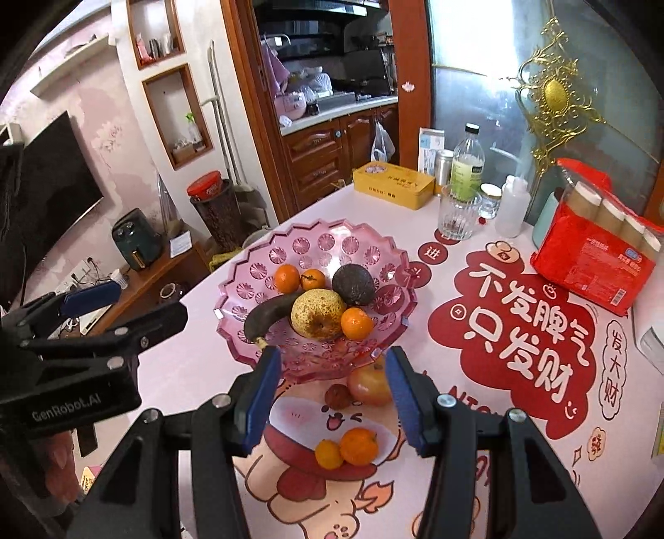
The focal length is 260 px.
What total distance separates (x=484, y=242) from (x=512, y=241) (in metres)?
0.075

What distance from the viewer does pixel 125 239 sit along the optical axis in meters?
0.985

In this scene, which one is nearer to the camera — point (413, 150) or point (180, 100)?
point (413, 150)

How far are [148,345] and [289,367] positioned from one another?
0.190 m

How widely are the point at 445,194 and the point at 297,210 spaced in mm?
1083

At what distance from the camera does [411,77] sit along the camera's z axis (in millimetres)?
445

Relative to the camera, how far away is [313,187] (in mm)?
1480

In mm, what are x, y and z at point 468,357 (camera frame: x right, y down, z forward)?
(186, 98, 304)

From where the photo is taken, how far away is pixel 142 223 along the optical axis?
3.485 ft

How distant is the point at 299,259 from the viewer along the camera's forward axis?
42.5 centimetres

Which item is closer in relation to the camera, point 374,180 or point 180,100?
point 374,180

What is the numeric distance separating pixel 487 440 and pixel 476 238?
482mm

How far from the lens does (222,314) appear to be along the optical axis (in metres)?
0.318

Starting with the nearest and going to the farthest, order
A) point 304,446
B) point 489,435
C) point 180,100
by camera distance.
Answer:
point 489,435
point 304,446
point 180,100

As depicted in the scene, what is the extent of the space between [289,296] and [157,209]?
144.0 centimetres

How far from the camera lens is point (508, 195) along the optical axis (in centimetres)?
39.2

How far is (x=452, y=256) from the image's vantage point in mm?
428

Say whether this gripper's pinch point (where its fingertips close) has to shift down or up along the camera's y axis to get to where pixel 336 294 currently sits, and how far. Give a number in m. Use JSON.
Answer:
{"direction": "up", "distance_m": 0.024}

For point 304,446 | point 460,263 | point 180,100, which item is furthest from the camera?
point 180,100

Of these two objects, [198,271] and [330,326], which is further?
[198,271]

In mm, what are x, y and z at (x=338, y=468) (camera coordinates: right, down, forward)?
(6, 211, 238)

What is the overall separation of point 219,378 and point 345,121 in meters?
1.599

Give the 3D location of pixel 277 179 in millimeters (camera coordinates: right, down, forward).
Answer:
(-280, -540, 1189)

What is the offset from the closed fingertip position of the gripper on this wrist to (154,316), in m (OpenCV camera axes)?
(-0.090, -0.021, -0.026)

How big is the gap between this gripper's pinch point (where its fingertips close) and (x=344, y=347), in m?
0.214

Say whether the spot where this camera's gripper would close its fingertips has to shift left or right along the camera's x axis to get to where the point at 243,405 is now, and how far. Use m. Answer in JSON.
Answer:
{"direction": "left", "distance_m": 0.032}

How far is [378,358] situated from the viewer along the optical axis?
0.271 m
